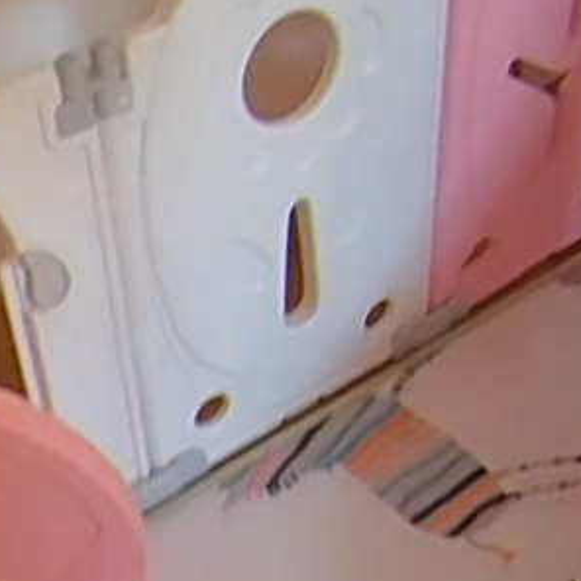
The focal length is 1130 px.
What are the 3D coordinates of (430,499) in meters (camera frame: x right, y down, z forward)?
(0.149, 0.223, 1.220)

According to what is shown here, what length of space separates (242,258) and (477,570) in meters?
0.394

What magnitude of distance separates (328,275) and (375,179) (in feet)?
0.386

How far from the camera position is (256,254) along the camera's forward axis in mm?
1157

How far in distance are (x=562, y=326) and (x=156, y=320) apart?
0.578 meters

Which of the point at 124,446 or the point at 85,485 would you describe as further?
the point at 124,446

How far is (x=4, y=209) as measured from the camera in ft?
2.988

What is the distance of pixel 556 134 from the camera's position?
1450 millimetres

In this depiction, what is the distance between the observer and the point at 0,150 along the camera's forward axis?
0.881m

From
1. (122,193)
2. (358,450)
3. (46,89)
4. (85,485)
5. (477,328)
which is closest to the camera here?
(85,485)

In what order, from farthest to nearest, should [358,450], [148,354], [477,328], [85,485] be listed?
[477,328], [358,450], [148,354], [85,485]

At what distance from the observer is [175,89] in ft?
3.178

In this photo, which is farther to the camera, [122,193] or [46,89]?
[122,193]

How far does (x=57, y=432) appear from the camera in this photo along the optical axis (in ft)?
2.265

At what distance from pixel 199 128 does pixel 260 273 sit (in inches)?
8.29

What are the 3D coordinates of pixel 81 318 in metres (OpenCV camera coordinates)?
(-0.190, 0.026, 1.024)

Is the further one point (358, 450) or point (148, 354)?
point (358, 450)

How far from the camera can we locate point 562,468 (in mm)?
1258

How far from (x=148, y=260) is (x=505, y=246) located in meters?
0.584

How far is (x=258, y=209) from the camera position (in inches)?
44.46

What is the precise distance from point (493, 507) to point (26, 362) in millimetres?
524

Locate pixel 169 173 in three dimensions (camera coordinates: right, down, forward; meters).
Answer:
(-0.109, -0.106, 1.022)

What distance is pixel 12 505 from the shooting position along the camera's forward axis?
70.7 cm
